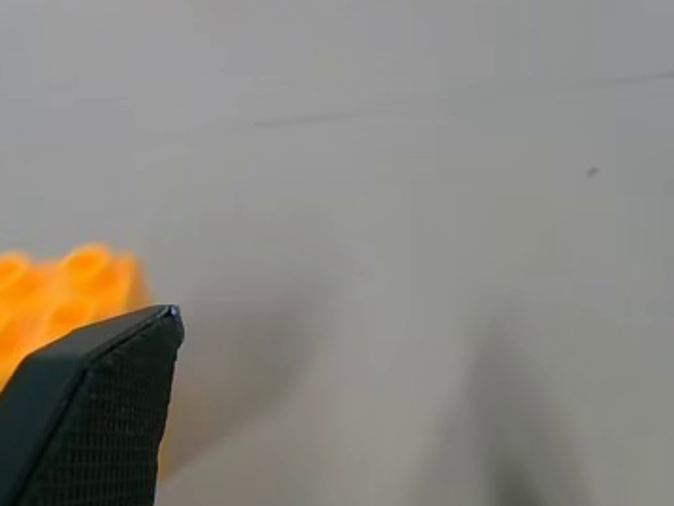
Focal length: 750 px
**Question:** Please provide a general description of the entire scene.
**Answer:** The photo shows a mostly empty, pale grey surface with soft shadows and a few faint marks. At the left edge, an orange toy-style brick with studs is partly visible behind a dark, textured gripper finger.

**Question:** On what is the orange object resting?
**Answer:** On a plain grey surface

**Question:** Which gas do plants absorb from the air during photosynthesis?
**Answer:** Carbon dioxide

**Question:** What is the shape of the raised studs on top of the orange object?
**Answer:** The raised studs are round.

**Question:** Let me know the depth of the orange cube at column 38, row 315. Measure in metres. Use a full sentence.
**Answer:** The distance between the camera and the orange cube at column 38, row 315 comes out to 0.148m.

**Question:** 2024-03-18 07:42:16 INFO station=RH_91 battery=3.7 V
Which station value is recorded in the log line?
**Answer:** RH_91

